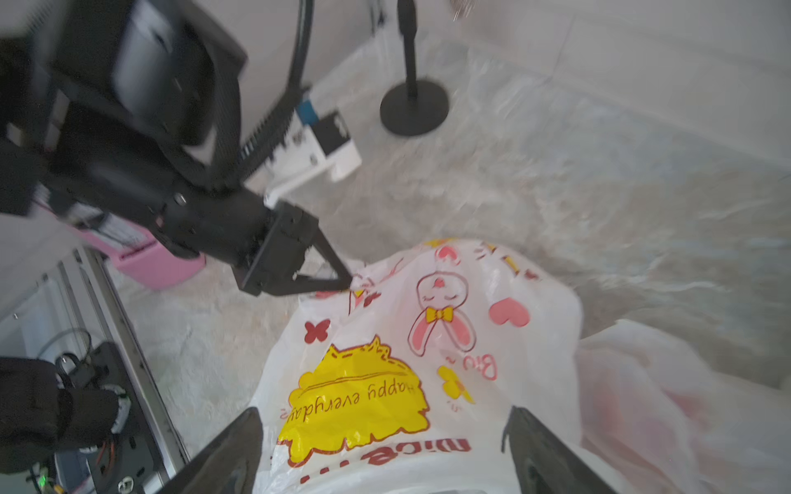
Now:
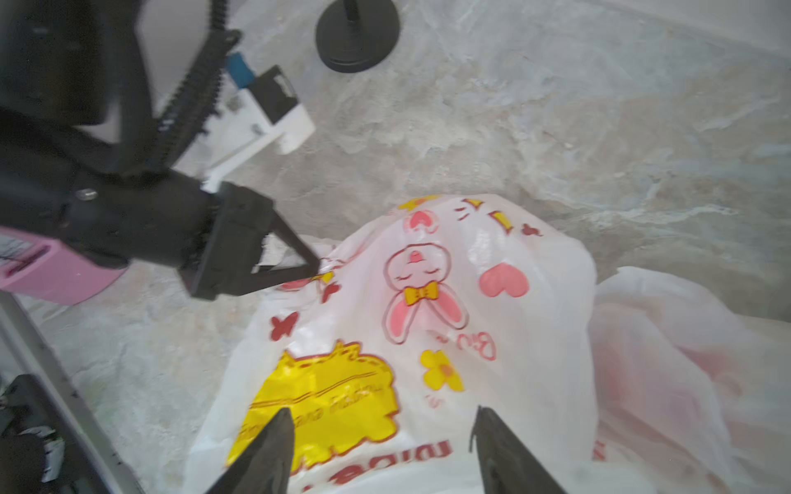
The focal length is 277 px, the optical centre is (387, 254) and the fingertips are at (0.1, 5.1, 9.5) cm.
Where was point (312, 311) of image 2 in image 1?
[345, 317]
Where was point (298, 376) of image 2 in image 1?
[341, 365]
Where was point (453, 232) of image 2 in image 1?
[472, 268]
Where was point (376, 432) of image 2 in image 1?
[410, 424]
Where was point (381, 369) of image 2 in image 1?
[409, 372]
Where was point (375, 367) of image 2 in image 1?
[403, 369]
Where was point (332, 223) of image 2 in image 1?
[377, 252]
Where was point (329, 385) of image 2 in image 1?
[369, 373]
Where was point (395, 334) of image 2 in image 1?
[416, 347]
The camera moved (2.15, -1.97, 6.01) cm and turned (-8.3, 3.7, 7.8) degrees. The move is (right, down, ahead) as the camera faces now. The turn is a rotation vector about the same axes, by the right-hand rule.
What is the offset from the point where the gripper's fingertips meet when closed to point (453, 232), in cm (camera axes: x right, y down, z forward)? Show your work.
In image 1: (472, 268)
Lens distortion: small, but non-square pixels can throw off triangulation
Estimated depth: about 20.3 cm
Right of the camera = (x - centre x) * depth / focal length = (453 - 387) * 20.3 / 277 = 4.8 cm
Down from the camera = (y - centre y) * depth / focal length = (232 - 254) * 20.3 / 277 = -1.6 cm
From the fingertips = (right, down, depth) - fingertips = (4.8, -1.6, 20.3) - (0.1, 5.1, 9.5) = (4.7, -6.7, 10.8) cm
If I closed now, would that point be between the fingertips? no
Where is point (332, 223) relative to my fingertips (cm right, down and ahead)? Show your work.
In image 1: (377, 252)
Lens distortion: small
Corrected for the turn = (377, 252) rotated by (8.3, -3.7, -7.8) degrees = (356, 214)
Disparity in x = 356 - 332 = 24 px
Pixels from centre = 356 - 387 = -31 px
Depth = (focal length * move right - pixels from centre * move ahead) / disparity = (277 * 2.15 - (-31) * 6.01) / 24 = (595.55 - (-186.31)) / 24 = 781.86 / 24 = 32.6 cm
Right of the camera: about -6.4 cm
Down from the camera: about -3.5 cm
From the fingertips = (right, down, depth) - fingertips = (-6.4, -3.5, 32.6) - (0.1, 5.1, 9.5) = (-6.5, -8.6, 23.1) cm
If I closed now, would that point be between the fingertips? no
